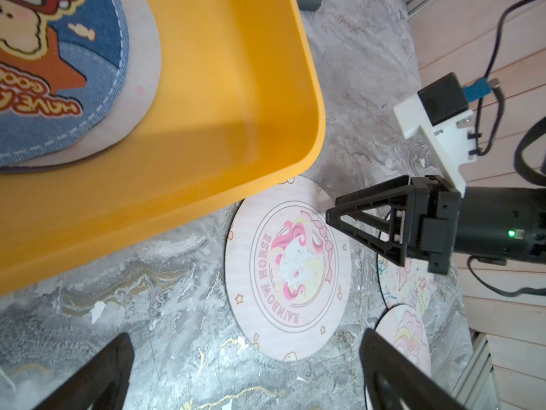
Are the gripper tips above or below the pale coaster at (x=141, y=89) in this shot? The gripper tips appear below the pale coaster at (x=141, y=89) in the shot.
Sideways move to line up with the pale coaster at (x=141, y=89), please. 7.7 cm to the left, more or less.
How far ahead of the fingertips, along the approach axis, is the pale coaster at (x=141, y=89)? It's 12.4 cm.
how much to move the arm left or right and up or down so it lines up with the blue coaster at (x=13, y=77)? Needs 12.9 cm to the left and 9.1 cm up to point at the blue coaster at (x=13, y=77).
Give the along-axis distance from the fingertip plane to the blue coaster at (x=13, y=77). Roughly 8.1 cm ahead of the tips.
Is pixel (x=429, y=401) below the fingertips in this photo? Yes.
